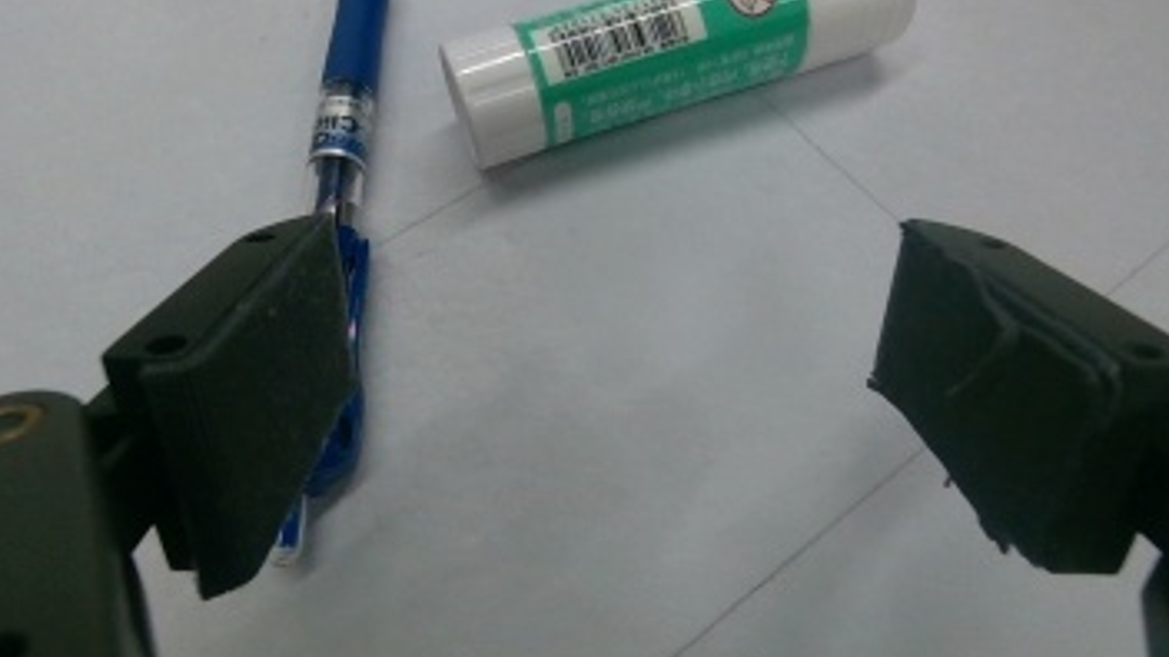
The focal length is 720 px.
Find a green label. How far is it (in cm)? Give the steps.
Position in the image: (699, 38)
Endpoints: (538, 83), (806, 5)
Size in the image = √((806 − 538)² + (83 − 5)²) = 279 px
Real size ≈ 5.6 cm
Distance = focal length × real size ÷ size in the image = 720 × 5.6 ÷ 279 = 14.5 cm
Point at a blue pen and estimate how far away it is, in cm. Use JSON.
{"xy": [360, 21], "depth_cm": 16.0}
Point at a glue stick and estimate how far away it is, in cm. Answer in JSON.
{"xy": [606, 64], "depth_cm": 13.7}
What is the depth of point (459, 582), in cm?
11.6
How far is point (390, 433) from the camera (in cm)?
12.8
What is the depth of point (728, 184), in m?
0.149
